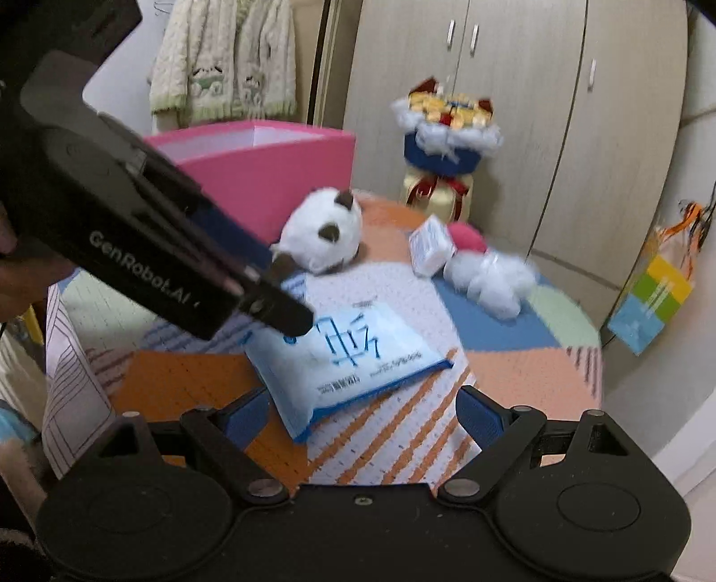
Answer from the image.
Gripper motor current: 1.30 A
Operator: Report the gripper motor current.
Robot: 1.30 A
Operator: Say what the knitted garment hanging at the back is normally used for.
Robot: Wearing to keep warm
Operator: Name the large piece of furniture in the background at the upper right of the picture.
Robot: A wardrobe
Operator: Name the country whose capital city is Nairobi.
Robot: Nairobi is the capital city of Kenya.
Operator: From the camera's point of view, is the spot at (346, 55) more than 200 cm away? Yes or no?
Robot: No.
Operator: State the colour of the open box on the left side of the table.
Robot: The open box is pink.
